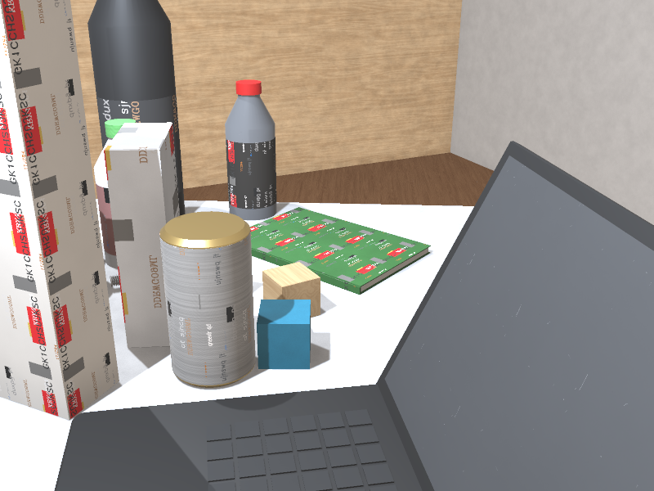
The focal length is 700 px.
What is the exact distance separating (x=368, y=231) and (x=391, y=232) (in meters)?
0.035

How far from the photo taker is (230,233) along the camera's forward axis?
19.65 inches

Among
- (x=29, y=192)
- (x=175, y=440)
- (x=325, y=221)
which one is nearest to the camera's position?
(x=29, y=192)

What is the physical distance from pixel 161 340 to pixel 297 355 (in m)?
0.120

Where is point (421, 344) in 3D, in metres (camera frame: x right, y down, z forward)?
(0.065, 0.067, 0.480)

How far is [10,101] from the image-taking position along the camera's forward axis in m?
0.410

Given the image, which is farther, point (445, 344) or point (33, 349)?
point (33, 349)

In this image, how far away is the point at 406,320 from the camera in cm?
63.4

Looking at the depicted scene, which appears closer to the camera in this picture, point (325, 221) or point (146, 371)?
point (146, 371)

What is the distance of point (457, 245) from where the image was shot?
483mm

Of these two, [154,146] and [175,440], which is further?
[154,146]

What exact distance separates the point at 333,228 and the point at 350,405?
34.5 centimetres

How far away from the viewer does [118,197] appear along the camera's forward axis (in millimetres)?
535

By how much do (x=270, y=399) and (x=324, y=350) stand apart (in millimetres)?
95

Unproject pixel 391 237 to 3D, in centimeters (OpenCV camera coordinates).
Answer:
(7.2, -0.9, 79.0)

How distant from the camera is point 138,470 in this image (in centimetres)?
43.3

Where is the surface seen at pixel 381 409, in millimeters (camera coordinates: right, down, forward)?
(38, 115, 492)

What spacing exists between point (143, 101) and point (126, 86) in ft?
0.076

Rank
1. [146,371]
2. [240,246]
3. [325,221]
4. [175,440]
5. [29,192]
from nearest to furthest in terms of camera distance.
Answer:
[29,192] → [175,440] → [240,246] → [146,371] → [325,221]

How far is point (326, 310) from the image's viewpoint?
650 millimetres

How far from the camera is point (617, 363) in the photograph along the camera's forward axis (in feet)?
1.026

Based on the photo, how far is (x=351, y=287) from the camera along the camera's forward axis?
684 mm

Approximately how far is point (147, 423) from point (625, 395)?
0.310m
